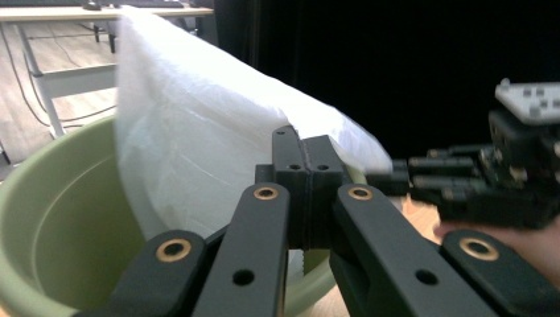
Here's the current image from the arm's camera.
Say whether the point at (x=522, y=53) sits closer to the lens than the point at (x=27, y=218) does. (Y/N)
Answer:
N
how far is the point at (x=283, y=143) from the point at (x=56, y=93) in real life
In inches, please.
Answer:
About 77.7 inches
Estimate how far the point at (x=522, y=53) lies from the point at (x=369, y=296) in the physical scene. In inches, please.
Answer:
About 43.8 inches
Distance from the point at (x=27, y=218) to the point at (x=66, y=291) (inches)?
Answer:
About 2.1 inches
What distance is the point at (x=21, y=95) from the camera at (inches)?
Answer:
About 82.9 inches
